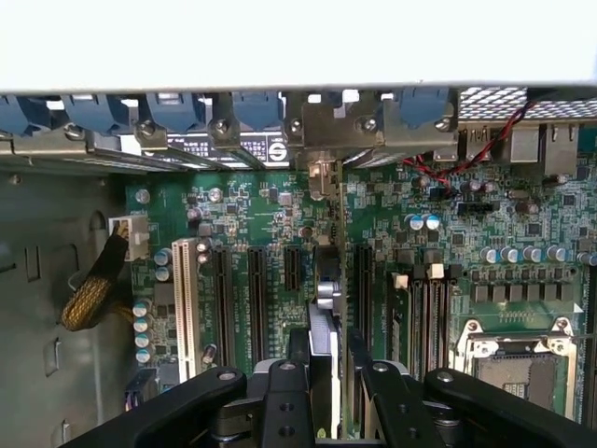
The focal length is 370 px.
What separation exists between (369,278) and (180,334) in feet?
0.37

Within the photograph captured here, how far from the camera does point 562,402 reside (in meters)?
0.23

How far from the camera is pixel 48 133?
0.326 ft

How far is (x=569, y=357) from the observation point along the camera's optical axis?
22.3cm

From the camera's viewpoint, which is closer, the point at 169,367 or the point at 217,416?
the point at 217,416

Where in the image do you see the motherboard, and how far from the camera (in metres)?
[280,215], 0.213 metres

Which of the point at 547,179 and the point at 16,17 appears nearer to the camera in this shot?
the point at 16,17

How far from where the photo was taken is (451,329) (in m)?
0.22

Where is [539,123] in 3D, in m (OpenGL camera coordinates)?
(0.120, 0.052, -0.181)

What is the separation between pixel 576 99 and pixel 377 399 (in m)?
0.08

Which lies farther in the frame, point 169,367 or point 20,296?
point 169,367

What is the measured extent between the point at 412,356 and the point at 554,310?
9.1cm

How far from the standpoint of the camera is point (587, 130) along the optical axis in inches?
7.92

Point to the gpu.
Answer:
(324,327)

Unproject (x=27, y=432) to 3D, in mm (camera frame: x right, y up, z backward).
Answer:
(-106, -80, -142)

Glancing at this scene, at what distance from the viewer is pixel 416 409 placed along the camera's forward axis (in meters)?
0.08

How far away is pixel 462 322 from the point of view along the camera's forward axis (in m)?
0.22

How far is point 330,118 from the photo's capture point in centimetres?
10.1

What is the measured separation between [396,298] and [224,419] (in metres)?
0.14
